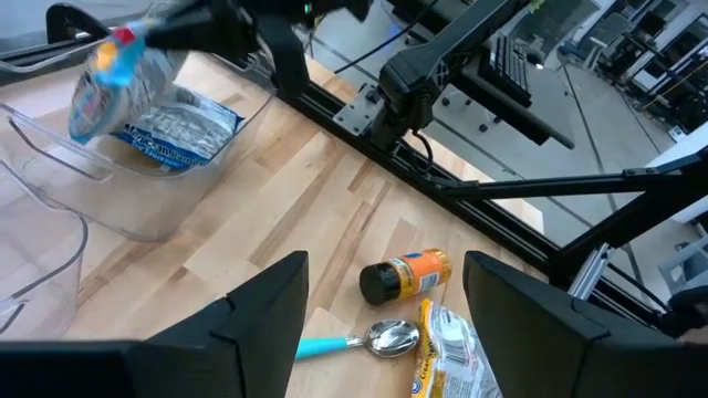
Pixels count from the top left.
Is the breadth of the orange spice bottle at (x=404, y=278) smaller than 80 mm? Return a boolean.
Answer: true
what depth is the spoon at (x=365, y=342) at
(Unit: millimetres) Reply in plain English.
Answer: Relative to the camera, the spoon at (x=365, y=342) sits at a depth of 367 mm.
